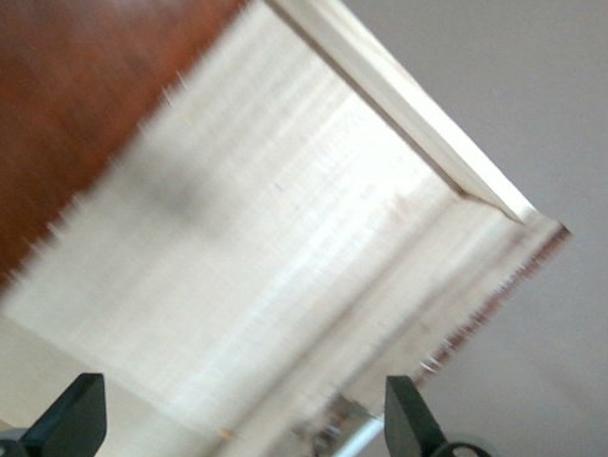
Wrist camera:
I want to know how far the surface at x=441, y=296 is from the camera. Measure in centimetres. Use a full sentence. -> The z-distance from the camera to the surface at x=441, y=296 is 26.9 cm.
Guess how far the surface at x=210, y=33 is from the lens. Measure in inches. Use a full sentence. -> The surface at x=210, y=33 is at a depth of 6.7 in.
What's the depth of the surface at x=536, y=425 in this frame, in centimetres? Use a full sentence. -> The z-distance from the camera to the surface at x=536, y=425 is 48.2 cm.
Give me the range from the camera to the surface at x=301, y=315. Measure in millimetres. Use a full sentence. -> The estimated depth of the surface at x=301, y=315 from the camera is 306 mm.
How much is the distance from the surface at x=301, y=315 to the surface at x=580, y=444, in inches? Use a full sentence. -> A straight line from the surface at x=301, y=315 to the surface at x=580, y=444 would be 14.6 in long.
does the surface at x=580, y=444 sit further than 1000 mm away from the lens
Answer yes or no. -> no
